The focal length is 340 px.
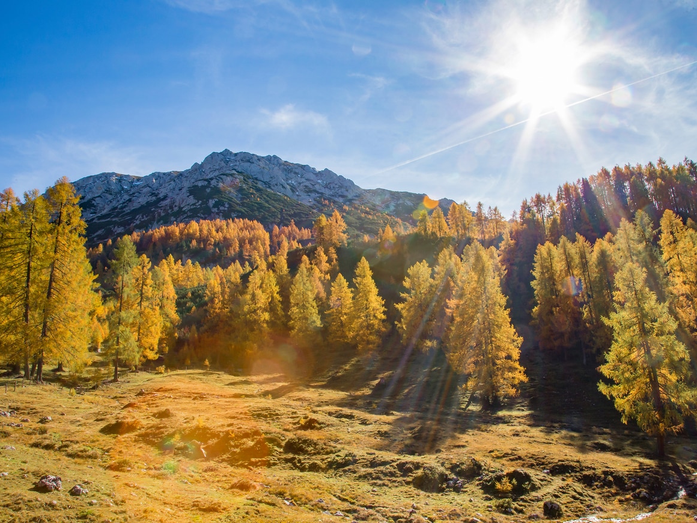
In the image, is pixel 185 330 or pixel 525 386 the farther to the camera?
pixel 185 330

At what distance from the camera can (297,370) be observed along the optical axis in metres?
56.1

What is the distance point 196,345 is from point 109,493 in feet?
214

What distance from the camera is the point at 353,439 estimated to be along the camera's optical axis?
863 inches

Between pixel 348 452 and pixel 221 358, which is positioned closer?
pixel 348 452

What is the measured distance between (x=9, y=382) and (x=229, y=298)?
5222cm

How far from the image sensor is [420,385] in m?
40.9

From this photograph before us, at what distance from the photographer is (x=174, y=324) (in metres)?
71.4

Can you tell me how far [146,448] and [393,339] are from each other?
50825 mm

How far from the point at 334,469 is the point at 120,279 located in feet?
109

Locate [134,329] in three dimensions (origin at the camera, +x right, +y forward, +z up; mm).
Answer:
(-26107, 43247, -8399)

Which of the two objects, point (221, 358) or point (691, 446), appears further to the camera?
point (221, 358)

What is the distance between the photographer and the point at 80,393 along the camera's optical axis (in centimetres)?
2850

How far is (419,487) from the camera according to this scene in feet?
51.3

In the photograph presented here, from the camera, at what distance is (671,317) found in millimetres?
20561

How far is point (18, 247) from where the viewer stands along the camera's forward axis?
26.8 m

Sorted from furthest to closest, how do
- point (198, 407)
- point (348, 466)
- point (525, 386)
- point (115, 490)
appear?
point (525, 386)
point (198, 407)
point (348, 466)
point (115, 490)

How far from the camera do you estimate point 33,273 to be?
2730 centimetres

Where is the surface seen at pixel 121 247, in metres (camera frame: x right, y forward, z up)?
(-24.44, 38.19, 1.41)

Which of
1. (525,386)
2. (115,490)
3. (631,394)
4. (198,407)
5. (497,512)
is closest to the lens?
(115,490)

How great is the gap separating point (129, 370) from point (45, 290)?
2316 centimetres

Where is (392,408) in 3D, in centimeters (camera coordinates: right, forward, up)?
(423, 3234, -1389)

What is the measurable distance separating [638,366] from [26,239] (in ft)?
142
